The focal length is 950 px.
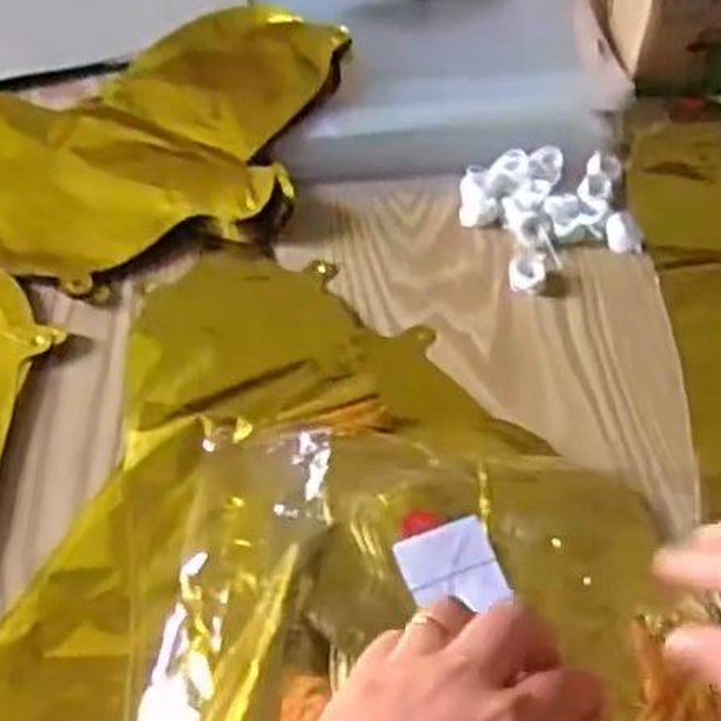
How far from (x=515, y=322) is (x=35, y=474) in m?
0.249

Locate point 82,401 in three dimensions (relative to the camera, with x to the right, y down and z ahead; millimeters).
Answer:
(-135, 20, 476)

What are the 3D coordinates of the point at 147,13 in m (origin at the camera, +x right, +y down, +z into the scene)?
(-0.152, -0.250, 0.713)

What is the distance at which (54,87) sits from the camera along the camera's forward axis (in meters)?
0.648

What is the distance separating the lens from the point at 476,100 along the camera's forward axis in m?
0.619

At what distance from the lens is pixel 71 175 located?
57.5cm

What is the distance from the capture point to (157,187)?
0.560 metres

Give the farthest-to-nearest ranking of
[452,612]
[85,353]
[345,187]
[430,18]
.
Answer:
[430,18]
[345,187]
[85,353]
[452,612]

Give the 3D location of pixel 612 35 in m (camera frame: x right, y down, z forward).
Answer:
(0.177, -0.228, 0.661)

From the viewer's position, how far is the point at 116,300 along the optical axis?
0.516 meters

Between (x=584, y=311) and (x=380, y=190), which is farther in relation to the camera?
(x=380, y=190)

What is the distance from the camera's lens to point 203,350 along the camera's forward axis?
49.3 cm

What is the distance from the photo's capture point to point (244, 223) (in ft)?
1.768

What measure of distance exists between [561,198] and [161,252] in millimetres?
231

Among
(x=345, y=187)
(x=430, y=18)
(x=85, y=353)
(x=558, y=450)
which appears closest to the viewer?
(x=558, y=450)

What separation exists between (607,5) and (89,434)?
0.472 meters

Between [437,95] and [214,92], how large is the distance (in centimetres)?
14.1

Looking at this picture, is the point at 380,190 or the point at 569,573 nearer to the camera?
the point at 569,573

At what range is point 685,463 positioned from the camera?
433mm

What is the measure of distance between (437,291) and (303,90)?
167 millimetres

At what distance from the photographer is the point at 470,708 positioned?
0.922 feet

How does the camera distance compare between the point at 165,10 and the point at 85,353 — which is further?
the point at 165,10

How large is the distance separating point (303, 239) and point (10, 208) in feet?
0.547
